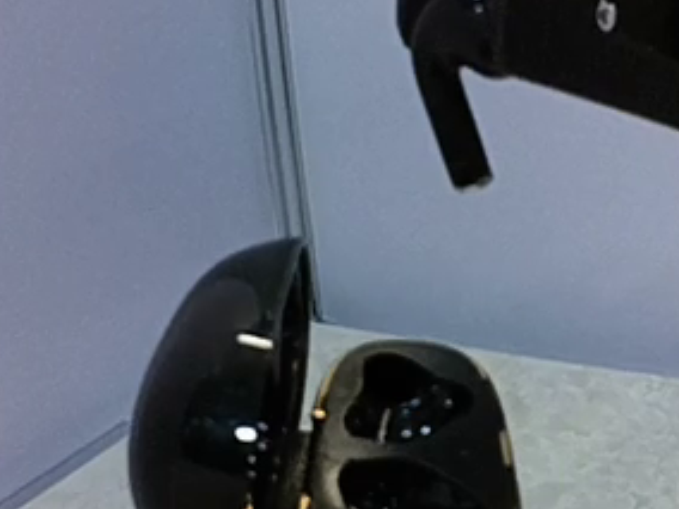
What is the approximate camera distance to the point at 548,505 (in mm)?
572

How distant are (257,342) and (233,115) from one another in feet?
2.718

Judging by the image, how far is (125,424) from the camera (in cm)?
78.3

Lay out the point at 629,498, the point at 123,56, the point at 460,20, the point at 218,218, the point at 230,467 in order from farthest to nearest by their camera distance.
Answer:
the point at 218,218 → the point at 123,56 → the point at 629,498 → the point at 460,20 → the point at 230,467

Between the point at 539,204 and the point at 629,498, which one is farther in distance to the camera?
the point at 539,204

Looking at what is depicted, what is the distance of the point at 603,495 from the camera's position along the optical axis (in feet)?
1.882

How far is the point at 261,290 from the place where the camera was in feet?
0.329

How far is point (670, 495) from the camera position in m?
0.556

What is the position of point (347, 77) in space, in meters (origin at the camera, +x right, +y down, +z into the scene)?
(0.008, -0.197, 0.892)

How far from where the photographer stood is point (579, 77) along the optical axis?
105 millimetres

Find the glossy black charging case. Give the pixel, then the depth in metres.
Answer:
(402, 476), 0.090 metres

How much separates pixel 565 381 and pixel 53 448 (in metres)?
0.485

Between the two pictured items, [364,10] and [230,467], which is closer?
[230,467]

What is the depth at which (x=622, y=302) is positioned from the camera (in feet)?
2.606

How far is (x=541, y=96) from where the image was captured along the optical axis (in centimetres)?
77.0

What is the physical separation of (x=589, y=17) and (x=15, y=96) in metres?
0.640

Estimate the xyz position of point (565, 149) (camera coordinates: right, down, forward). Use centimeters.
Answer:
(22.2, -10.3, 77.7)

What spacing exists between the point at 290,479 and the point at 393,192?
2.709 feet
